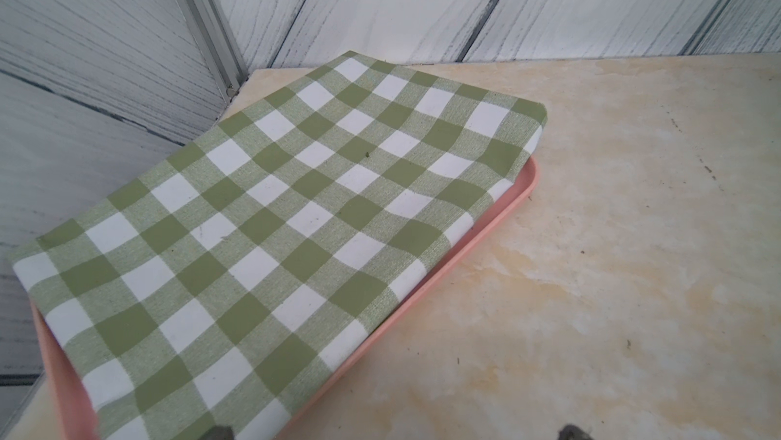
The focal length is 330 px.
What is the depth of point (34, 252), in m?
0.204
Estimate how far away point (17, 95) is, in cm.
22.3
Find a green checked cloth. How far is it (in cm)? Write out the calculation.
Pixel: (218, 284)
Opposite edges: (85, 387), (537, 103)
Span in the image = sqrt((537 - 85)^2 + (387 - 103)^2) = 534 px
True span ≈ 31.9 cm
Distance = focal length * true span / span in the image = 330 * 31.9 / 534 = 19.7 cm
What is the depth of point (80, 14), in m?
0.262
